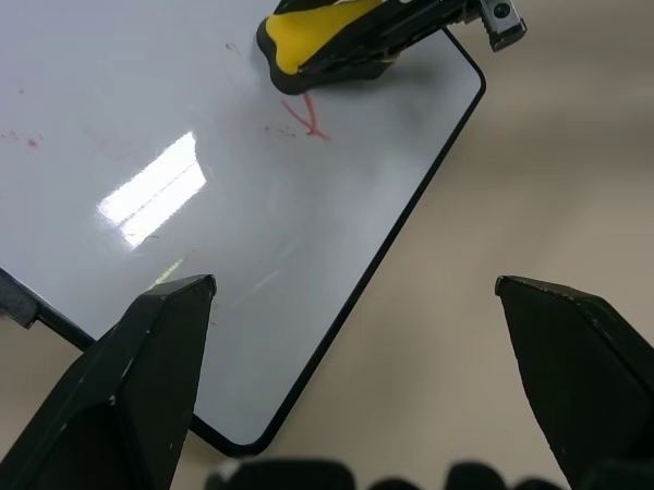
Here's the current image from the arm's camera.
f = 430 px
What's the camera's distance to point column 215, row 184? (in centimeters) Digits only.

18.2

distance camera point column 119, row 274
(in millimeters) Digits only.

154

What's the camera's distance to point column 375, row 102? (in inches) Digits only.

9.5

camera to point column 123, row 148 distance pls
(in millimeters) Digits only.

166

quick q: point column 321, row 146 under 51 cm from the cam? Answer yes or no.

yes

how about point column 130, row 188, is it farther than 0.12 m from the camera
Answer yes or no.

yes

